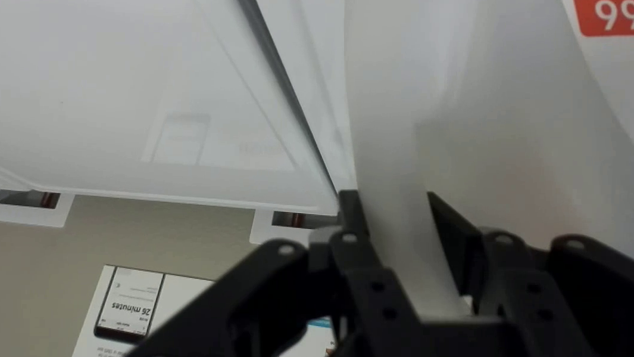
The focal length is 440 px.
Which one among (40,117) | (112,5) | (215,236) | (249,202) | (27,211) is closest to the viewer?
(112,5)

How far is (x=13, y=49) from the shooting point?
0.43 meters

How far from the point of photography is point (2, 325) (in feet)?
3.23

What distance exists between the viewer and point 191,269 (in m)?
0.94

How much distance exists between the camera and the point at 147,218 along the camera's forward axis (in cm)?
100.2

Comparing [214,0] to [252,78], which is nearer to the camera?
[214,0]

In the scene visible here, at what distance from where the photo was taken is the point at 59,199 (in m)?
1.07

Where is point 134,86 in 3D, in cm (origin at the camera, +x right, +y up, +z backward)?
(-19.5, 9.8, -46.1)

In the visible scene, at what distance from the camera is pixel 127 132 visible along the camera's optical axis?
0.58 m

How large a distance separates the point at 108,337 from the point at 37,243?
0.32 meters

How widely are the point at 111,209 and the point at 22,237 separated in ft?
0.79

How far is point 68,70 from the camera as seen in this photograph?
44.8 cm

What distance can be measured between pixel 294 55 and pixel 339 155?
195 mm

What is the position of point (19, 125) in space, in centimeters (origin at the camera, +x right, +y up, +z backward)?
(-42.4, 7.6, -61.6)

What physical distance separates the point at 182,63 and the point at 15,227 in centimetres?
93.6

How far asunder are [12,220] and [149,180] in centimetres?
57.4

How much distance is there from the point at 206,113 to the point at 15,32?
7.52 inches

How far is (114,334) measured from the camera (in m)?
0.92

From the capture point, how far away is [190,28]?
0.35 meters

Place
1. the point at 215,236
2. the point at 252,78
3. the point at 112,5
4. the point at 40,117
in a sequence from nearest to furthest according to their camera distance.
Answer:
the point at 112,5
the point at 252,78
the point at 40,117
the point at 215,236

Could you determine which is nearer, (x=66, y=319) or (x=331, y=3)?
(x=331, y=3)

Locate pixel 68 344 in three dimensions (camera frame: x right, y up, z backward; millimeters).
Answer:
(-532, -356, -934)

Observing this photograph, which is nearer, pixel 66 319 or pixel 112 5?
pixel 112 5
